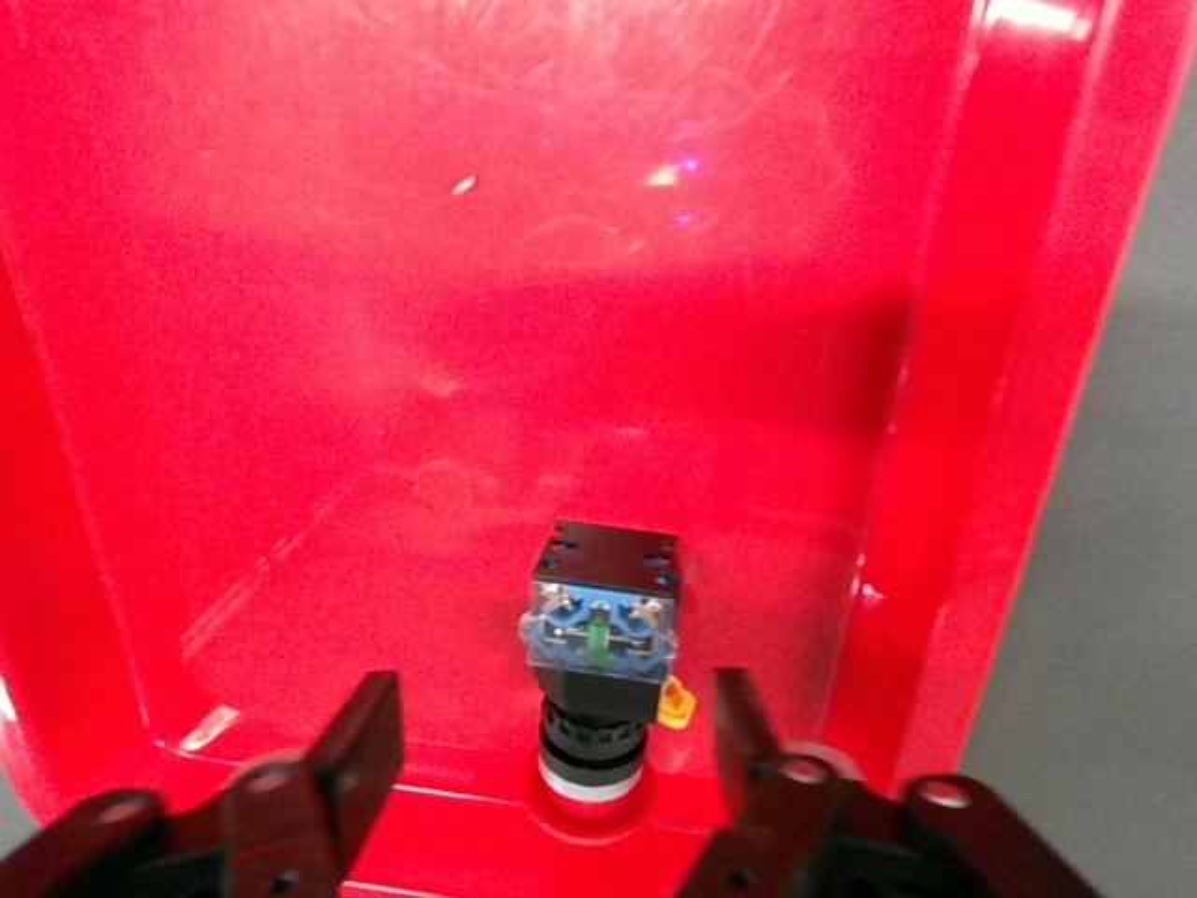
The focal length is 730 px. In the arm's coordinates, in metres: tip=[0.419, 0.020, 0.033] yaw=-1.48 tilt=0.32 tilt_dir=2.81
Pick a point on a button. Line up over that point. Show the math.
Button: pixel (603, 646)
Where the gripper would land: (562, 715)
Offset right in the image ~ 0.009 m
Offset up in the image ~ 0.020 m
Image right, in the arm's axes = (cos(yaw), sin(yaw)) = (cos(-1.48), sin(-1.48)) = (0.091, -0.996)
Image up, in the arm's axes = (-sin(yaw), cos(yaw)) = (0.996, 0.091)
Move = offset right * image right + offset up * image up = 0.009 * (0.091, -0.996) + 0.020 * (0.996, 0.091) = (0.021, -0.007) m
Goal = tip + move = (0.419, 0.020) + (0.021, -0.007) = (0.440, 0.013) m
Length of the move = sqrt(0.021**2 + (-0.007)**2) = 0.022 m
Already lined up (within 0.02 m)? 0.022 >= 0.02, so no
